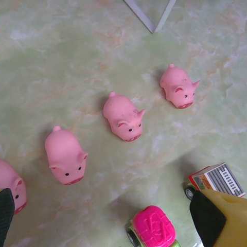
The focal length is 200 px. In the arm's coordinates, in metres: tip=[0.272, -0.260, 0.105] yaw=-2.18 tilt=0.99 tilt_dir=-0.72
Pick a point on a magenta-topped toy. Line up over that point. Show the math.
Magenta-topped toy: pixel (154, 227)
Where the gripper would land: (85, 203)
Offset right in the picture: about 0.048 m
Offset up in the picture: about -0.018 m
Picture right, in the arm's axes = (cos(yaw), sin(yaw)) = (cos(-2.18), sin(-2.18)) = (-0.572, -0.820)
Picture up, in the arm's axes = (-sin(yaw), cos(yaw)) = (0.820, -0.572)
Move = offset right * picture right + offset up * picture up = 0.048 * (-0.572, -0.820) + (-0.018) * (0.820, -0.572) = (-0.042, -0.029) m
New position = tip + move = (0.272, -0.260) + (-0.042, -0.029) = (0.230, -0.289) m
Distance to move = sqrt((-0.042)^2 + (-0.029)^2) = 0.051 m
Already lined up (within 0.02 m)? 0.051 >= 0.02, so no
